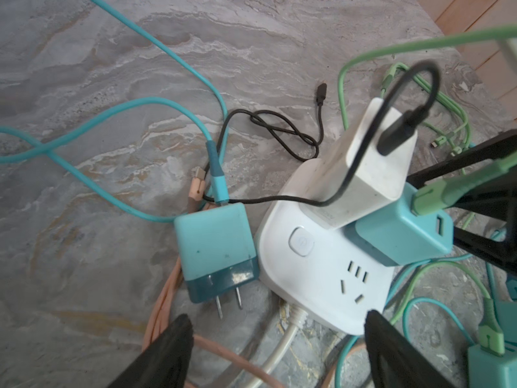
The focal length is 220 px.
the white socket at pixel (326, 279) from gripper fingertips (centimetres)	5
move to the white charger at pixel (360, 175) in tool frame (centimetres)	4 to the right, 5 up, 3 forward
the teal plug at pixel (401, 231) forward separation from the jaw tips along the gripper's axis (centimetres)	4
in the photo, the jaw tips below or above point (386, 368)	above
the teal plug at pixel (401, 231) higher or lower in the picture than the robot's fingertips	higher
